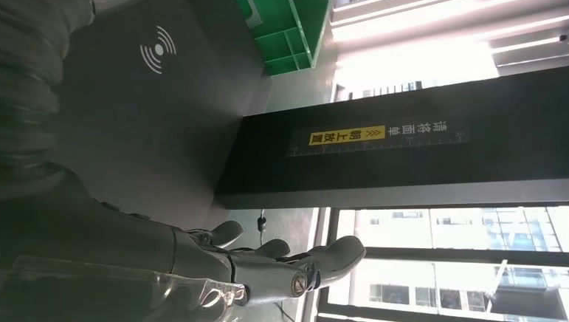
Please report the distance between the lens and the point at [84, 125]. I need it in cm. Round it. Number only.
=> 23
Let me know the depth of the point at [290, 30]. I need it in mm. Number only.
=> 464
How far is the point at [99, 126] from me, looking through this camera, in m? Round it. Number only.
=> 0.24
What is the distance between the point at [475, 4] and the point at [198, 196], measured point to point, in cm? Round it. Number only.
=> 278
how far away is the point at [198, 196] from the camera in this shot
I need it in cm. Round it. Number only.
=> 35
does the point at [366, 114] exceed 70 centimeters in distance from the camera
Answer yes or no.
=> No
